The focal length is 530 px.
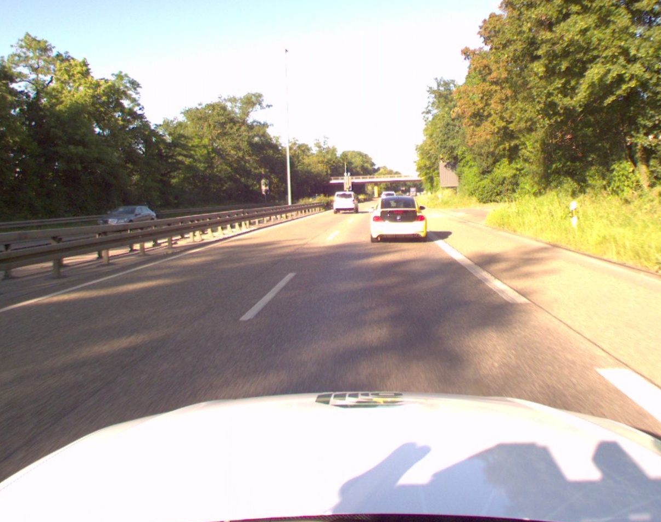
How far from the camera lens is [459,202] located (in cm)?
4637

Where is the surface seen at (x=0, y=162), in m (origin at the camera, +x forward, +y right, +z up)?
(32.46, -19.85, 5.99)

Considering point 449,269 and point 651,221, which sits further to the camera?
point 651,221

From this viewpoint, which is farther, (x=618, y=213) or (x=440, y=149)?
(x=440, y=149)

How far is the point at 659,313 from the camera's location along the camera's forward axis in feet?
21.7

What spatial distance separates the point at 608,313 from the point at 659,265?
11.6 ft

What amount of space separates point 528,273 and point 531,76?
919 centimetres

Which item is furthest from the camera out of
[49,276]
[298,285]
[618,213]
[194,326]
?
[618,213]

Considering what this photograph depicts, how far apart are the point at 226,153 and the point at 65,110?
111 ft

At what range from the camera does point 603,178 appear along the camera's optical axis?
19.3 m

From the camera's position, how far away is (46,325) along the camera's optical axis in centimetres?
687

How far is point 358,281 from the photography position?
953cm

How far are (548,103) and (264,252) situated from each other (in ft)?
33.6

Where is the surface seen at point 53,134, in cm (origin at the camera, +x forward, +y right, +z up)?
(3571, -1851, 848)

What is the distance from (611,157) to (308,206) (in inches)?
1140

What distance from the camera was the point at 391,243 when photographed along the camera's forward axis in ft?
55.0

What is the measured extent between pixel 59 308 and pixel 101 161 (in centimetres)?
3581

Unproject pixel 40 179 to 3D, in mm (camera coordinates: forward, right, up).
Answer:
(36671, -19671, 5609)

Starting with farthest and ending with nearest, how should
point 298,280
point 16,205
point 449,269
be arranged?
point 16,205 → point 449,269 → point 298,280

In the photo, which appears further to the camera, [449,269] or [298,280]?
[449,269]

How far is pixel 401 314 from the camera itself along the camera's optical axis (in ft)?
22.5

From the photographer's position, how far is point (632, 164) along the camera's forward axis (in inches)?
669

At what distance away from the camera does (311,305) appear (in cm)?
772
